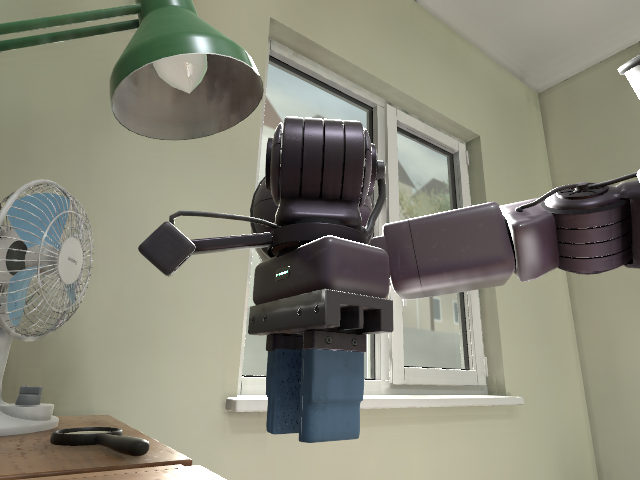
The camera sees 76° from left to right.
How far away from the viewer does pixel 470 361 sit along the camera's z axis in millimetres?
1812

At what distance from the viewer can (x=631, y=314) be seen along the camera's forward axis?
6.739 feet

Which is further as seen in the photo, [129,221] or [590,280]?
[590,280]

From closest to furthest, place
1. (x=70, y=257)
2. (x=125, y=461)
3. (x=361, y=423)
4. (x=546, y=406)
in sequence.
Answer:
(x=125, y=461) → (x=70, y=257) → (x=361, y=423) → (x=546, y=406)

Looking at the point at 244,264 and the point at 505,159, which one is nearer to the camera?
the point at 244,264

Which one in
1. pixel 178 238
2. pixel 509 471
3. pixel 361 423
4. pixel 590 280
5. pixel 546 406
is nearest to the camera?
pixel 178 238

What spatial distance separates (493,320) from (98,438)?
5.671 ft

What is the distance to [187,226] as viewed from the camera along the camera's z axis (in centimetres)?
110.8

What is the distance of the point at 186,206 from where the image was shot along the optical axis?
44.07 inches

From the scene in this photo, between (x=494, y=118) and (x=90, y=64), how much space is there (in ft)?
6.539

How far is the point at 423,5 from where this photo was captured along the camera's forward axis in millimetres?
2104

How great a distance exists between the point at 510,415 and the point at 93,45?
1.984 metres

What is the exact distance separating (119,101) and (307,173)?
22.1 centimetres

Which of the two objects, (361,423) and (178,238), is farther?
(361,423)

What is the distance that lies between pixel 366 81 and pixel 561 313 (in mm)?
1592

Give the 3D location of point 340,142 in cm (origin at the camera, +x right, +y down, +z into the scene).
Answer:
(1.4, -6.6, 27.9)

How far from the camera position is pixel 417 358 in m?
3.975

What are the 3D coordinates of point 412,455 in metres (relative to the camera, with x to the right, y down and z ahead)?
(0.309, 0.719, 1.376)

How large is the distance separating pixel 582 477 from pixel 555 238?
6.593 ft

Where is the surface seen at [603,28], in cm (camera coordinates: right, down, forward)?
(151.7, -113.2, 220.5)

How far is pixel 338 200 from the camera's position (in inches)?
11.32

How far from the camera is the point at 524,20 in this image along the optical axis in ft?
7.127

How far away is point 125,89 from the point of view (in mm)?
385
